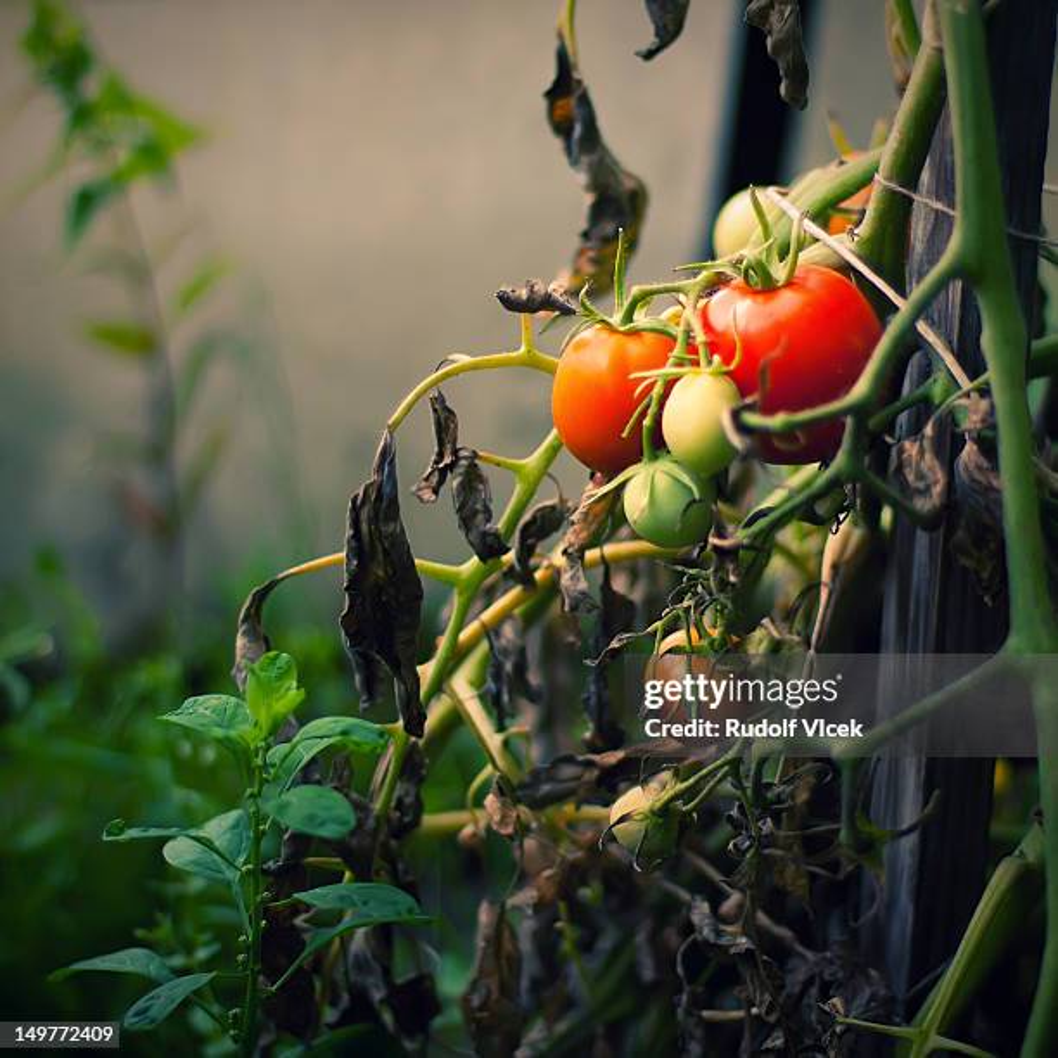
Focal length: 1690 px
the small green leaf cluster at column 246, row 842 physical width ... 11.5 cm
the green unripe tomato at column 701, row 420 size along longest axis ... 3.0 cm
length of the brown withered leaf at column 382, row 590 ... 10.1 cm
